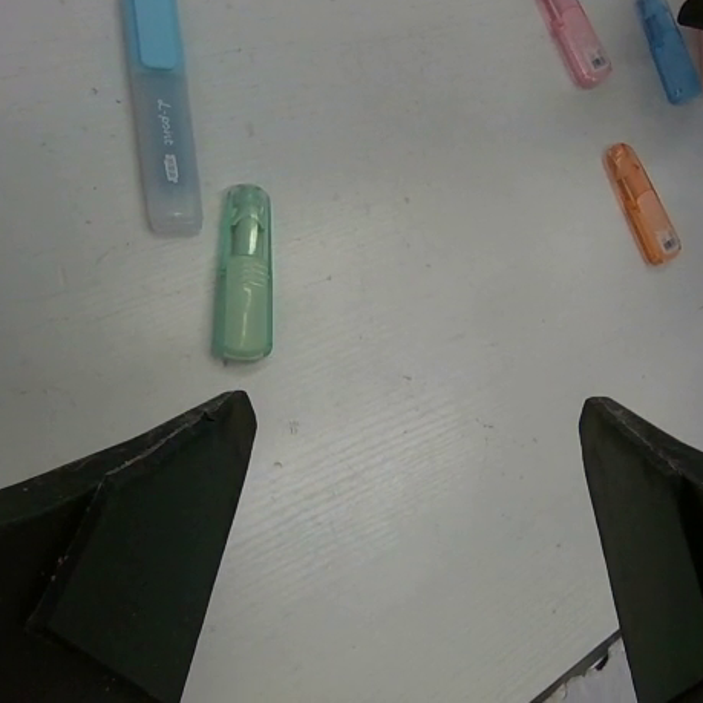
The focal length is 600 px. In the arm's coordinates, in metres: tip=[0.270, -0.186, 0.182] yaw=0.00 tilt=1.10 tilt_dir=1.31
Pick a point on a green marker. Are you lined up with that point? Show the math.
Green marker: at (244, 271)
Going straight down, the gripper lands at: (275, 420)
Error right in the image ≈ -0.021 m
Error up in the image ≈ 0.070 m
Image right, in the arm's axes = (cos(yaw), sin(yaw)) = (cos(0.00), sin(0.00)) = (1.000, 0.000)
Image up, in the arm's axes = (-sin(yaw), cos(yaw)) = (0.000, 1.000)
Move = error right * image right + error up * image up = -0.021 * (1.000, 0.000) + 0.070 * (0.000, 1.000) = (-0.021, 0.070) m
Target = tip + move = (0.270, -0.186) + (-0.021, 0.070) = (0.249, -0.116) m
Distance to move = sqrt((-0.021)^2 + 0.070^2) = 0.073 m
Lined up (within 0.02 m)? 0.073 >= 0.02, so no
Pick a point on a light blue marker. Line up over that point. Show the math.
Light blue marker: at (160, 106)
Going straight down, the gripper lands at: (275, 420)
Error right in the image ≈ -0.063 m
Error up in the image ≈ 0.142 m
Image right, in the arm's axes = (cos(yaw), sin(yaw)) = (cos(0.00), sin(0.00)) = (1.000, 0.000)
Image up, in the arm's axes = (-sin(yaw), cos(yaw)) = (0.000, 1.000)
Move = error right * image right + error up * image up = -0.063 * (1.000, 0.000) + 0.142 * (0.000, 1.000) = (-0.063, 0.142) m
Target = tip + move = (0.270, -0.186) + (-0.063, 0.142) = (0.207, -0.044) m
Distance to move = sqrt((-0.063)^2 + 0.142^2) = 0.155 m
Lined up before moving (within 0.02 m)? 0.155 >= 0.02, so no
